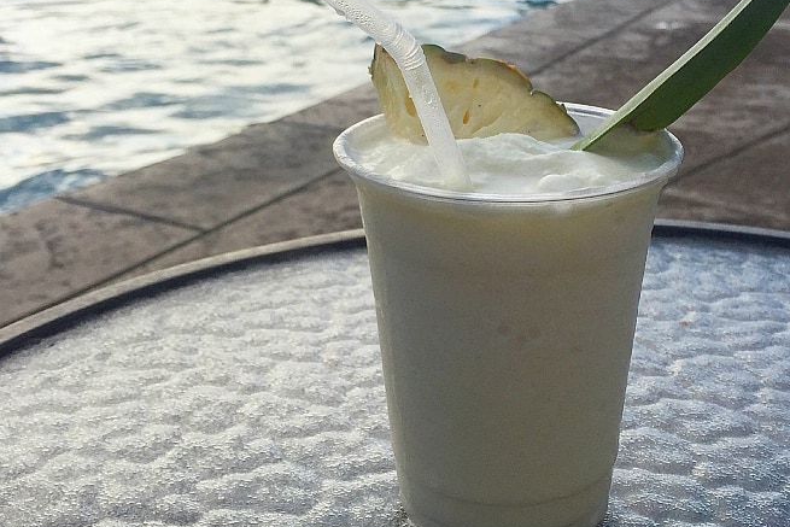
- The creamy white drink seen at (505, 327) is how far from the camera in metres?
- 0.450 metres
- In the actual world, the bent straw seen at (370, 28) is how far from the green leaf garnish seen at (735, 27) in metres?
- 0.098 metres
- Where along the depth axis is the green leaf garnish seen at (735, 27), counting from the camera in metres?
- 0.435 metres
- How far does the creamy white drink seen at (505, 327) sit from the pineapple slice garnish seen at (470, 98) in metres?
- 0.071 metres
